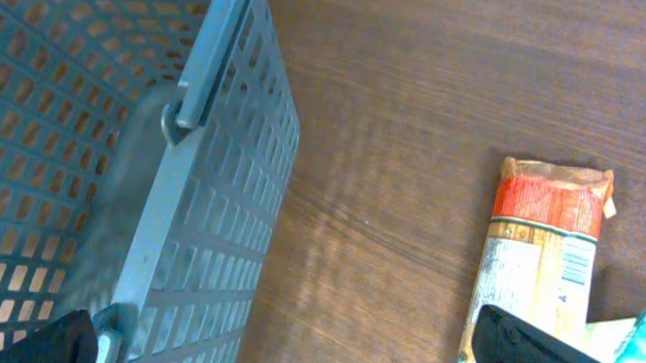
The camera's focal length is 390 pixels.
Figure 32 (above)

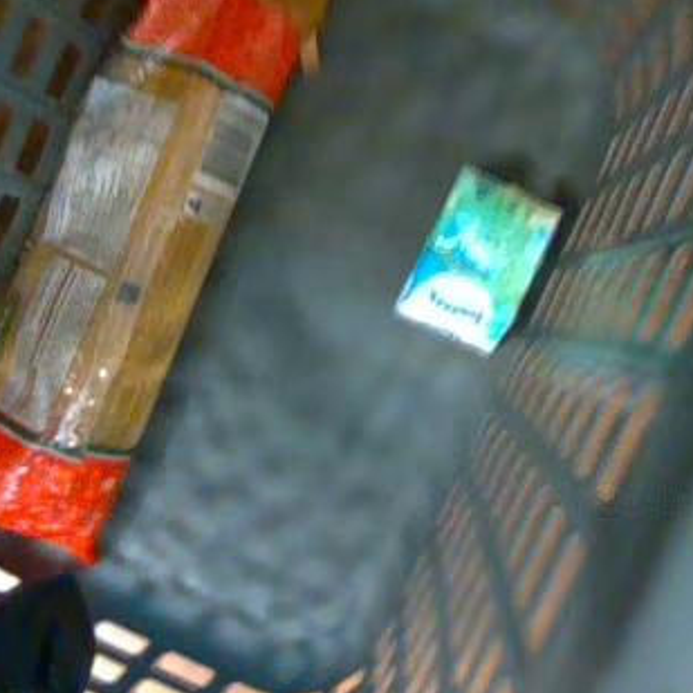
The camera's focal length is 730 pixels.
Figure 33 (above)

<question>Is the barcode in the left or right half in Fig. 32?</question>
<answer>right</answer>
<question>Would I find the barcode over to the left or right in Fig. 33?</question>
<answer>left</answer>
